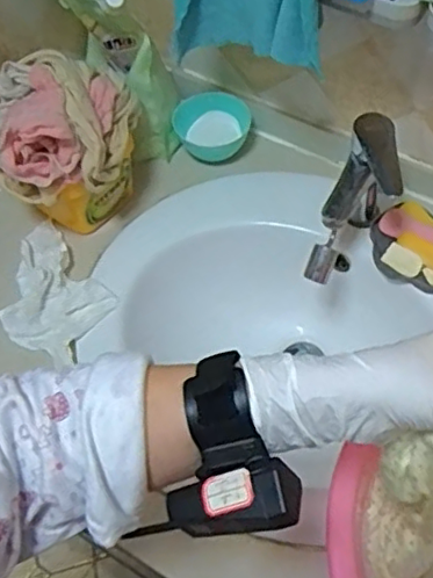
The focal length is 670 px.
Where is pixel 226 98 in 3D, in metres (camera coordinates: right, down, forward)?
(0.014, -0.253, 0.881)

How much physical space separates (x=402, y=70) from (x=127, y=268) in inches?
15.45

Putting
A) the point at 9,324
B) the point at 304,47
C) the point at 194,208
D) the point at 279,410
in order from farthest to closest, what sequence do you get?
the point at 194,208, the point at 9,324, the point at 304,47, the point at 279,410

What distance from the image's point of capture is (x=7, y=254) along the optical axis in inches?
32.84

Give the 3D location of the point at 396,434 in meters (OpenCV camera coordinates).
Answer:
(0.108, 0.087, 0.401)

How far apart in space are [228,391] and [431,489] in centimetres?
15.5

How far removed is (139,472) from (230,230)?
48.3 centimetres

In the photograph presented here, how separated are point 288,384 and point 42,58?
52.9cm

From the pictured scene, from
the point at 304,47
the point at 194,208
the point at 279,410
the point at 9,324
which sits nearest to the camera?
the point at 279,410

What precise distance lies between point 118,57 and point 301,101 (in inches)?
9.11

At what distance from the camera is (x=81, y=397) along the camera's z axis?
389mm

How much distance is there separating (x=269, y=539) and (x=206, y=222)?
0.376 meters

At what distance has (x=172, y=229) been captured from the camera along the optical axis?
834 millimetres

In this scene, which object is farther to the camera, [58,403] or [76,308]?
[76,308]

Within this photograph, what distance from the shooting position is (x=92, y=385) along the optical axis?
391mm

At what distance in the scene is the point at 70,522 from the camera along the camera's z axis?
0.414 meters

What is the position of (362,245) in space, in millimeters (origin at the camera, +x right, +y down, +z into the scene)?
(175, -52, 794)

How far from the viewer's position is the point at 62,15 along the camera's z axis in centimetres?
82.6

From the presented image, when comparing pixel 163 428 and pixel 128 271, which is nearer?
pixel 163 428

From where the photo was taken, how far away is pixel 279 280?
827 mm

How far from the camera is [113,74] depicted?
78.3cm

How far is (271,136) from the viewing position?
0.904 meters

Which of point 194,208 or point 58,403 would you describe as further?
point 194,208
